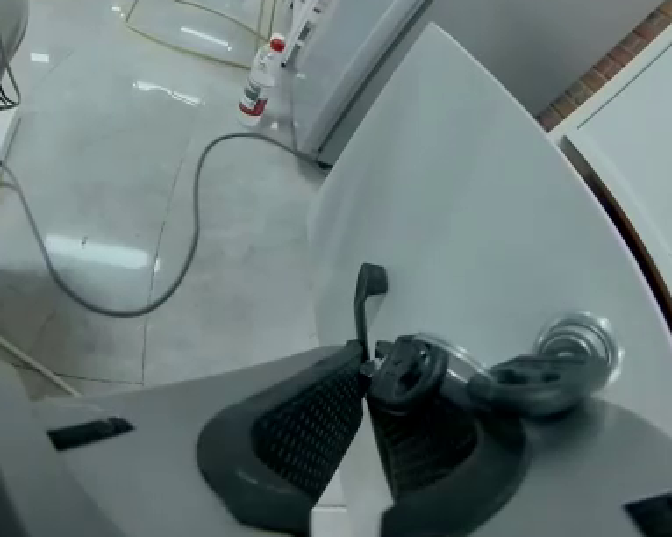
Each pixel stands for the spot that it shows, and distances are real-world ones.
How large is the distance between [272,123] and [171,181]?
345 millimetres

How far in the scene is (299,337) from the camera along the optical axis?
47.0cm

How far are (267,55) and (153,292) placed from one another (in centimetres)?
52.8

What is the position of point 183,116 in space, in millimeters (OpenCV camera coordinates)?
(-370, -336, 519)

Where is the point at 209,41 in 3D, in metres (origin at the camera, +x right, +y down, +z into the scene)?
(-0.466, -0.747, 0.669)

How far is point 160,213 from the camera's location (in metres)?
0.427

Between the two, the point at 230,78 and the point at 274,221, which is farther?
the point at 230,78

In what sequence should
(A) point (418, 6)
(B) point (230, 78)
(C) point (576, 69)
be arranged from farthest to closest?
(B) point (230, 78) → (C) point (576, 69) → (A) point (418, 6)

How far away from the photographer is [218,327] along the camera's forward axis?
1.348 ft

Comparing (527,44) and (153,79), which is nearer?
(527,44)

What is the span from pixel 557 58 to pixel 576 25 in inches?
3.80

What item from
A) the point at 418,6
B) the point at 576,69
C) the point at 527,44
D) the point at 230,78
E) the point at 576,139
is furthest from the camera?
the point at 230,78

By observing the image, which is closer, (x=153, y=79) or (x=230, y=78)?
(x=153, y=79)

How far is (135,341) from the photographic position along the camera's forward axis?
34.2 cm

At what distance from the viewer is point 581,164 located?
16.6 cm

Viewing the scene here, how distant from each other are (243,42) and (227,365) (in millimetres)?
1063

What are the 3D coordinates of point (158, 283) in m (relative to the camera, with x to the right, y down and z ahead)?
(-0.277, 0.032, 0.388)

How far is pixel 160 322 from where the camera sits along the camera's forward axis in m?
0.369

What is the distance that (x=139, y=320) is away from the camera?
354 mm

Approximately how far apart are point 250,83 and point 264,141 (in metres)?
0.148

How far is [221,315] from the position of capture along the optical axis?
0.422 m

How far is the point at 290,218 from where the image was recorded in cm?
56.9

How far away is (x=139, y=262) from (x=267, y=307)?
0.221m
